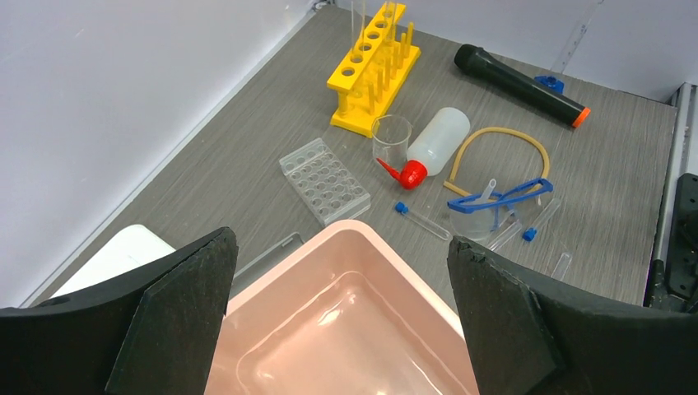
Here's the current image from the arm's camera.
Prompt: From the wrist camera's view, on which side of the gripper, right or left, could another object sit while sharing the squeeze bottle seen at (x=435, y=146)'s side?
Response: right

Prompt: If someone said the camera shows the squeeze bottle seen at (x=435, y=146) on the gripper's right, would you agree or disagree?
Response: agree

